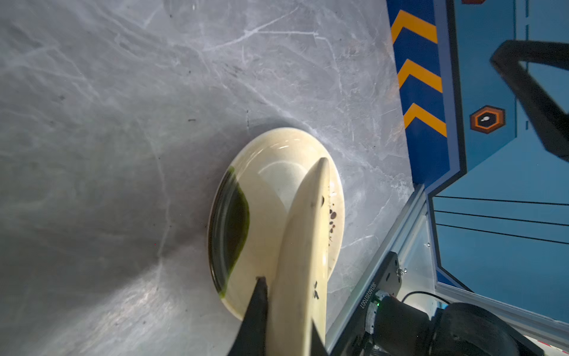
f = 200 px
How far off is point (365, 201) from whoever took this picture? Around 289 mm.
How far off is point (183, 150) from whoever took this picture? Around 131 mm.
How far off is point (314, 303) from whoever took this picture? Around 65 mm.
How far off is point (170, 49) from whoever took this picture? Around 126 mm.
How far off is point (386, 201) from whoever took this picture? Around 335 mm.
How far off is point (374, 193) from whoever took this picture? Around 306 mm.
